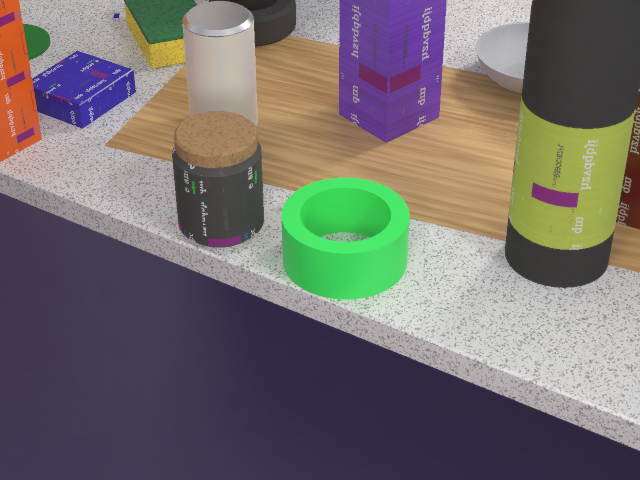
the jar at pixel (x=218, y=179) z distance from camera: 3.4 ft
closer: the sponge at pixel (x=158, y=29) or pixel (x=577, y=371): pixel (x=577, y=371)
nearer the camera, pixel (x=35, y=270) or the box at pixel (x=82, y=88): the box at pixel (x=82, y=88)
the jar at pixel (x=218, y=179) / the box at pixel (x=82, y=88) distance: 0.9 ft
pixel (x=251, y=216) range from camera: 3.5 ft
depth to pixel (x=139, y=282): 7.4 ft
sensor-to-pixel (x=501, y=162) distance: 3.9 ft
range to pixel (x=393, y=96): 3.9 ft
